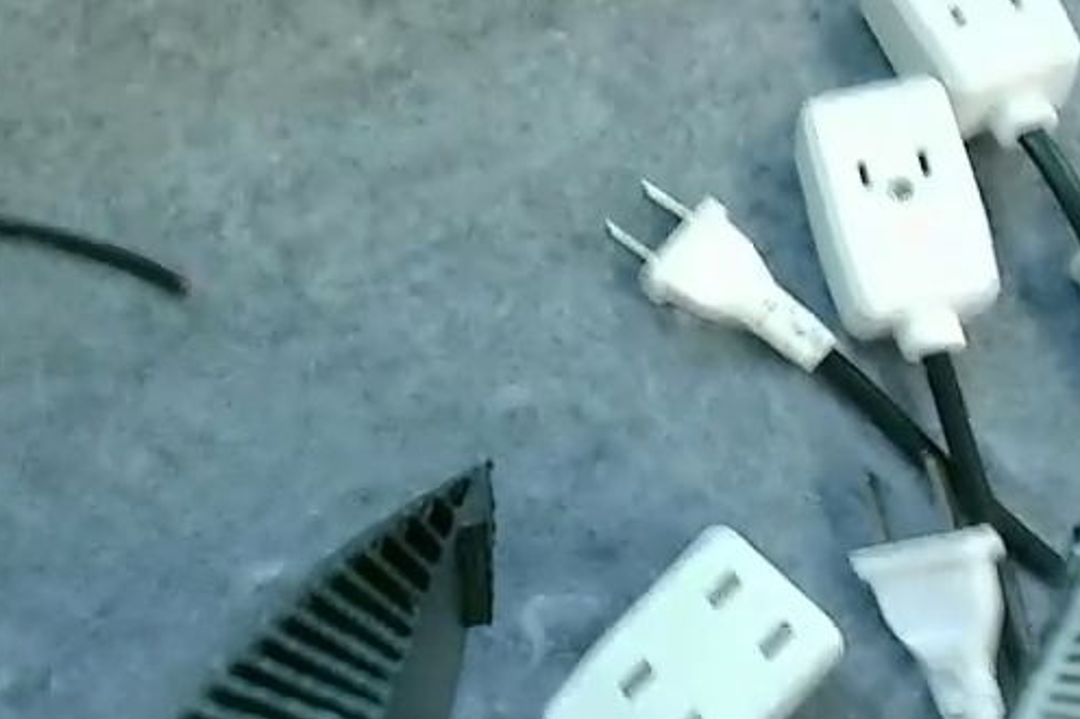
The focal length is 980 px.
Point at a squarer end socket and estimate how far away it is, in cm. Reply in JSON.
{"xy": [972, 18], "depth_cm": 20.5}
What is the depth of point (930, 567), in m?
0.176
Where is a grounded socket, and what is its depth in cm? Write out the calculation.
Pixel: (896, 205)
Edges: (865, 85), (932, 353)
Size in the image = sqrt((932 - 865)^2 + (353 - 85)^2) = 276 px
True size: about 5.7 cm
Depth = focal length * true size / size in the image = 980 * 5.7 / 276 = 20.2 cm
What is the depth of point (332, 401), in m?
0.213
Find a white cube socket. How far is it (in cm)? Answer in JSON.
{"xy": [695, 700], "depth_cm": 16.4}
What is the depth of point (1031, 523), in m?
0.186
